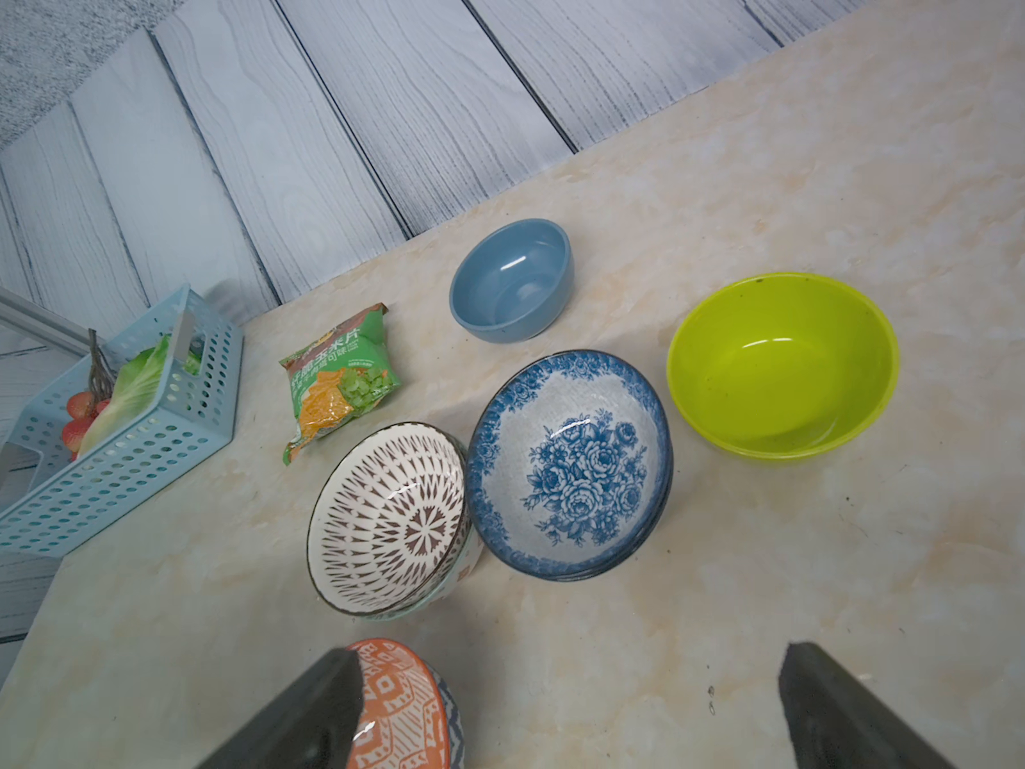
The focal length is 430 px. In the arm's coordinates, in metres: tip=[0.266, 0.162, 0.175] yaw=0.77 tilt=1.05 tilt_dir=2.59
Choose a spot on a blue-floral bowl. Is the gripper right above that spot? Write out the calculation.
Blue-floral bowl: at (571, 467)
Where the gripper would land: (689, 665)
Offset right in the picture ≈ -0.053 m
Offset up in the picture ≈ 0.099 m
Picture right, in the arm's axes = (cos(yaw), sin(yaw)) = (cos(0.77), sin(0.77)) = (0.718, 0.696)
Picture up, in the arm's axes = (-sin(yaw), cos(yaw)) = (-0.696, 0.718)
Move = offset right × picture right + offset up × picture up = -0.053 × (0.718, 0.696) + 0.099 × (-0.696, 0.718) = (-0.107, 0.034) m
Goal = tip + move = (0.266, 0.162) + (-0.107, 0.034) = (0.159, 0.196) m
Distance to move = √((-0.107)² + 0.034²) = 0.112 m
Lined up (within 0.02 m)? 0.112 ≥ 0.02, so no
